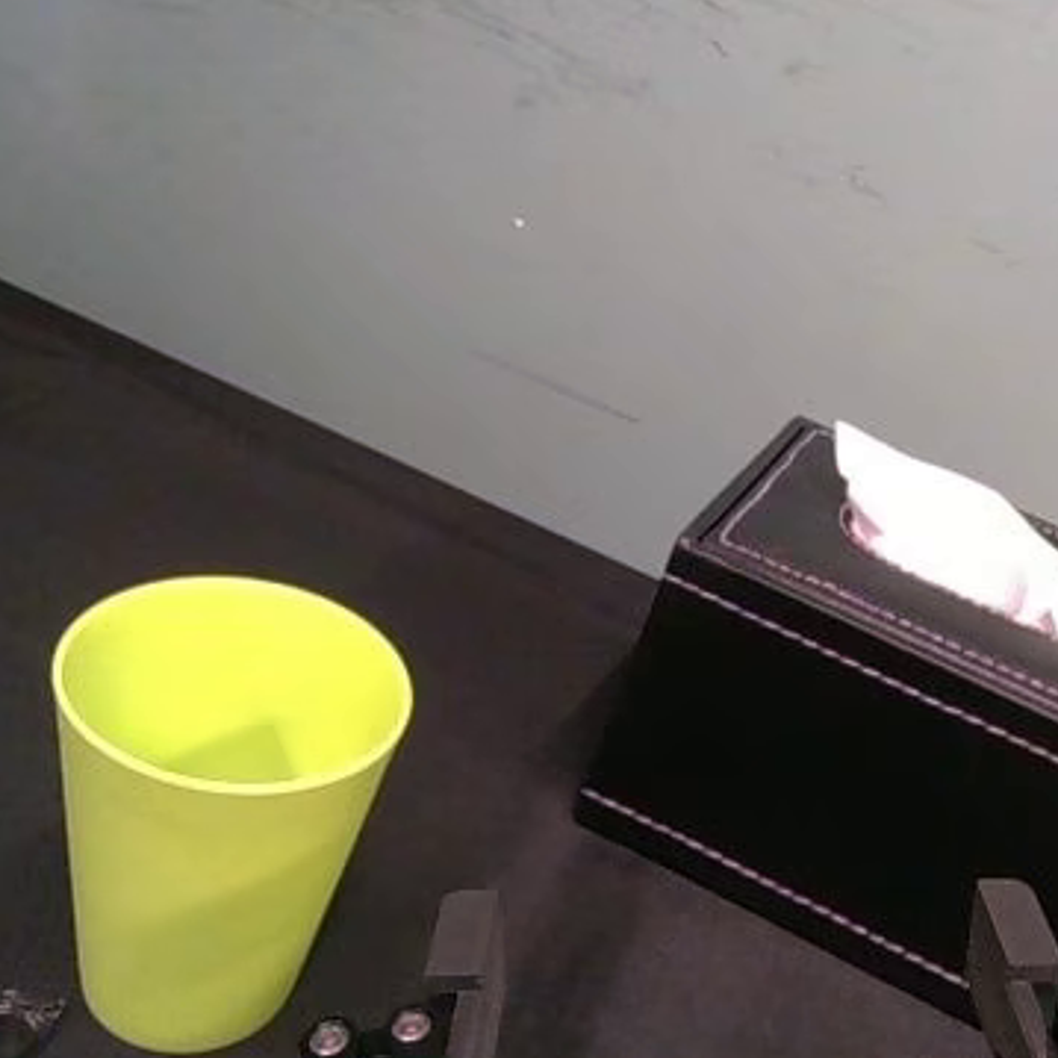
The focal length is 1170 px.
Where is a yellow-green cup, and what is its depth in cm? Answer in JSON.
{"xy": [231, 806], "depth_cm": 19.1}
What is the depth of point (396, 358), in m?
0.76
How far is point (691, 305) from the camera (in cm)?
68.4
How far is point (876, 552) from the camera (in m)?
0.32
